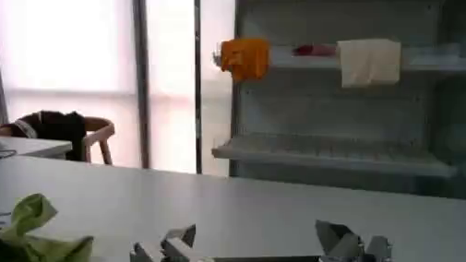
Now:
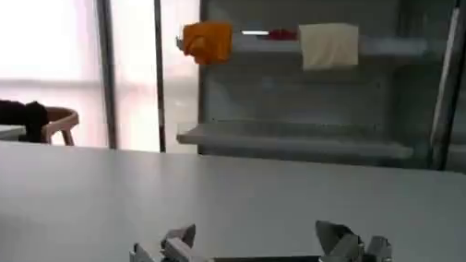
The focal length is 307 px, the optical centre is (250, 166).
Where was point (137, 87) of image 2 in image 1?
[170, 97]
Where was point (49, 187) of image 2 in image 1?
[106, 217]
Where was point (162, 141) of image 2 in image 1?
[199, 152]
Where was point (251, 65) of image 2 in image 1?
[285, 79]
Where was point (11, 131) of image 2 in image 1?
[58, 148]
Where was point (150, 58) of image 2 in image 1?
[184, 70]
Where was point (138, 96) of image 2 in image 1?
[171, 106]
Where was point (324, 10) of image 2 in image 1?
[361, 23]
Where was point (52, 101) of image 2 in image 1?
[89, 112]
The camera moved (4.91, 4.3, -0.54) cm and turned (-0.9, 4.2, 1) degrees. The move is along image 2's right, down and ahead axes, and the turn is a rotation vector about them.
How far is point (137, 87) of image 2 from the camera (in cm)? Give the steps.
Same point in image 1: (170, 97)
Lens distortion: small
With the camera's turn undone = (170, 97) rotated by (0.9, -4.2, -1) degrees = (144, 92)
Parallax in x = 144 - 137 = 7 px, too small to triangulate
Depth ≈ 186.5 cm
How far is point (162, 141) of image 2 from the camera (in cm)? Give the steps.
Same point in image 1: (199, 152)
Lens distortion: small
With the camera's turn undone = (199, 152) rotated by (0.9, -4.2, -1) degrees = (175, 148)
Parallax in x = 175 - 162 = 13 px
Pixels from centre = 175 - 250 = -75 px
Depth = (focal length · move right - pixels from centre · move ahead) / parallax = (307 · 4.91 - (-75) · (-0.54)) / 13 = (1507.37 - 40.5) / 13 = 1466.87 / 13 = 112.8 cm
